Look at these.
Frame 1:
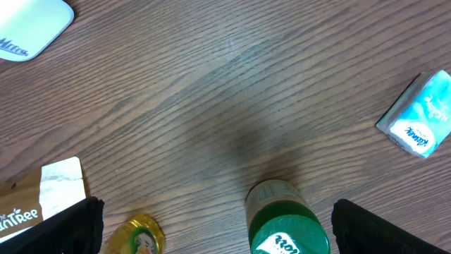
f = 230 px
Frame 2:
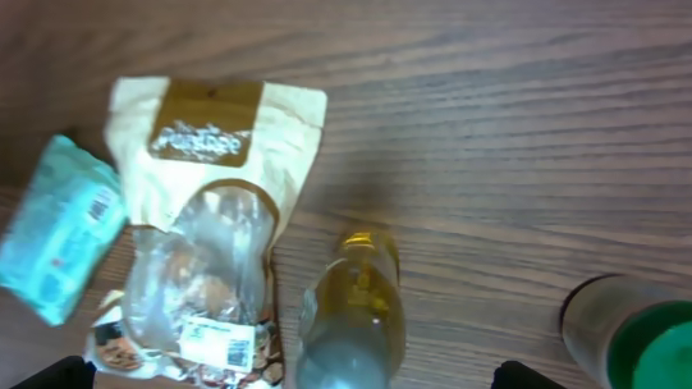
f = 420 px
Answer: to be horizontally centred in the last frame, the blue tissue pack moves right.
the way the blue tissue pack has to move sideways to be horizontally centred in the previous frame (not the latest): left.
